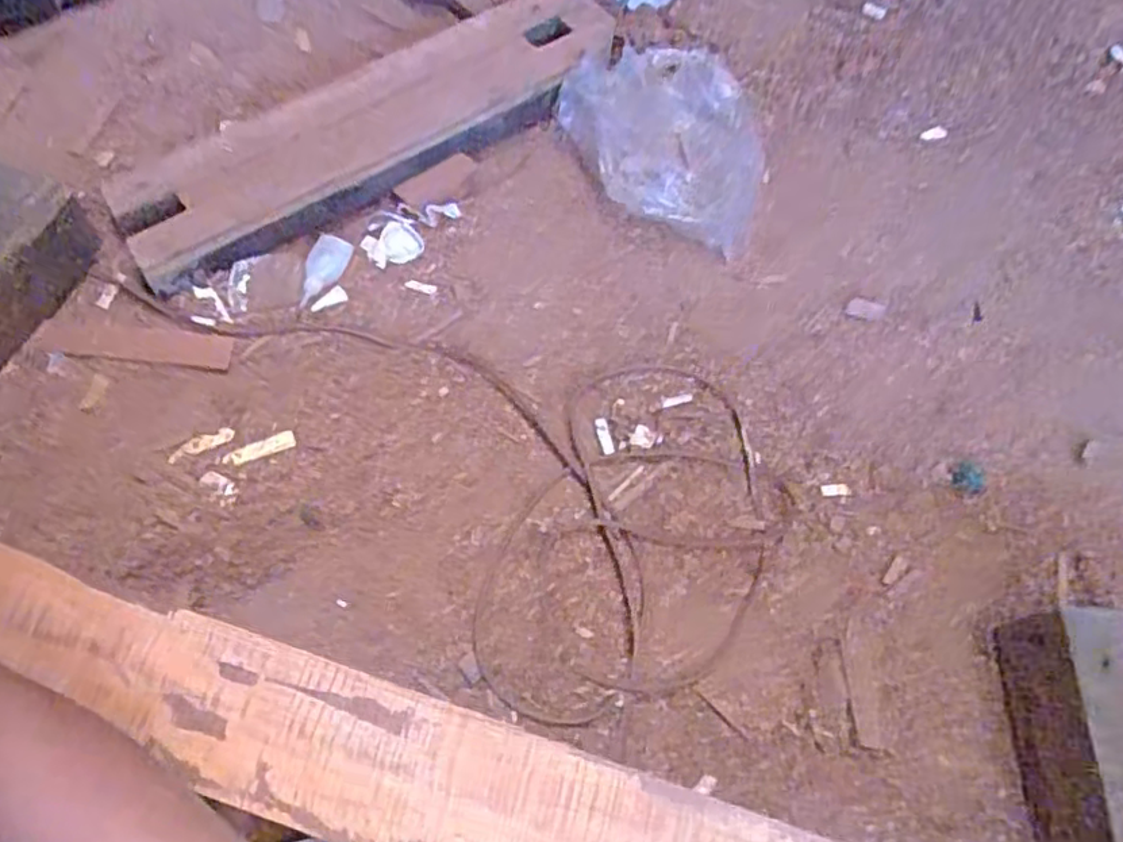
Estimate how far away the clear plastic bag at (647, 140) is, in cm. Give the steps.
Edge pixels: (699, 47), (699, 245)
Physical span ≈ 20.3 cm
Span in the image = 245 - 47 = 198 px
Focal length ≈ 760 px
Distance = focal length * physical span / span in the image = 760 * 20.3 / 198 = 77.9 cm
